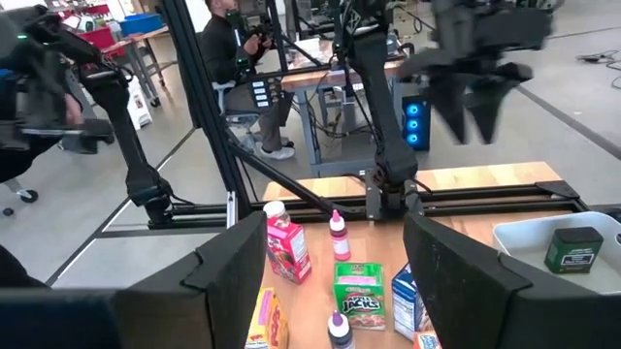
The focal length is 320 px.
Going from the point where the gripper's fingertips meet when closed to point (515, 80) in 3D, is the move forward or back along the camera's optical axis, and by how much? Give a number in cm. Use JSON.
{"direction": "forward", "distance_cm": 26.2}

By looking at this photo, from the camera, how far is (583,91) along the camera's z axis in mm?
2912

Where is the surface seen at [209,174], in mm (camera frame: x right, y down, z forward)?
(-873, 23, 2758)

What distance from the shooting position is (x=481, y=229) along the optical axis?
25.85 inches

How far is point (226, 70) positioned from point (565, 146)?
248.1 centimetres

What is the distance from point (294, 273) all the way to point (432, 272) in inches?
21.52

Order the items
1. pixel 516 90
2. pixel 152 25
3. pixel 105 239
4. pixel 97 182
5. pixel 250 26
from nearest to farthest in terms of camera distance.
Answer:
1. pixel 250 26
2. pixel 105 239
3. pixel 97 182
4. pixel 516 90
5. pixel 152 25

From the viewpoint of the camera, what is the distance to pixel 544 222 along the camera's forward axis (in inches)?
21.38

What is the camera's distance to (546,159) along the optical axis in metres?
2.18

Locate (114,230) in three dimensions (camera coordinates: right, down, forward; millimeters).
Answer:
(-1448, 431, 2325)

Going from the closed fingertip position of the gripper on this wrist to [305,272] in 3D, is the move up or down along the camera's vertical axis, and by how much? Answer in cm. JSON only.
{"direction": "down", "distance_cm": 17.9}

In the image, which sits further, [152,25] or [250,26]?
[152,25]

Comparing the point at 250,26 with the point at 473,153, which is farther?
the point at 473,153

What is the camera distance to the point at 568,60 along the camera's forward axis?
3.62 metres

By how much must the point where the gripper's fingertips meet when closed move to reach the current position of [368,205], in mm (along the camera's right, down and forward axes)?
(130, 59, 637)

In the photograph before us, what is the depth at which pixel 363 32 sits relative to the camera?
0.59m

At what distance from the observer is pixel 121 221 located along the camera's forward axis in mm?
2393

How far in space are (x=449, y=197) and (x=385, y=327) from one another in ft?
1.19

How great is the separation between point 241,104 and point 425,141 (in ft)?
4.77

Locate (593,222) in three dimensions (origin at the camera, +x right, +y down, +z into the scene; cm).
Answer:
(49.0, 8.7, 53.8)

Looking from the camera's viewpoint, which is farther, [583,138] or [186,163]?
[186,163]

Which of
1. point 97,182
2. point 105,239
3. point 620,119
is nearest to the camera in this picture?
point 105,239

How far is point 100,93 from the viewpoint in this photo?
68.5cm

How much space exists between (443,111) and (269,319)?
0.36 meters

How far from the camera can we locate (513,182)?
0.76m

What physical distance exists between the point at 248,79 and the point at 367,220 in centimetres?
155.0

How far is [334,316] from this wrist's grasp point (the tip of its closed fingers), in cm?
37.5
